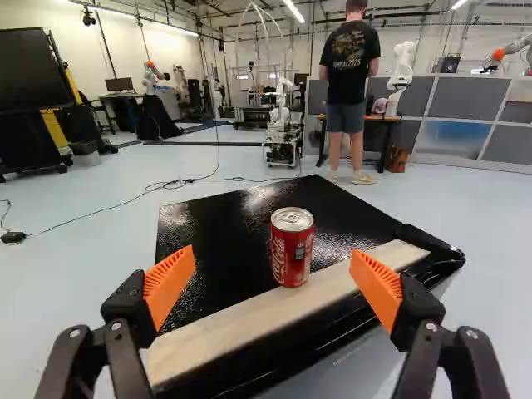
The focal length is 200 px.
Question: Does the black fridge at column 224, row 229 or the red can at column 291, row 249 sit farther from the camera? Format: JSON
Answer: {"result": "black fridge"}

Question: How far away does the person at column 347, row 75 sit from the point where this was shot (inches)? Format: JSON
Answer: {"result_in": 79.7}

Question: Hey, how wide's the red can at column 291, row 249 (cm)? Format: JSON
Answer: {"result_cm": 5.5}

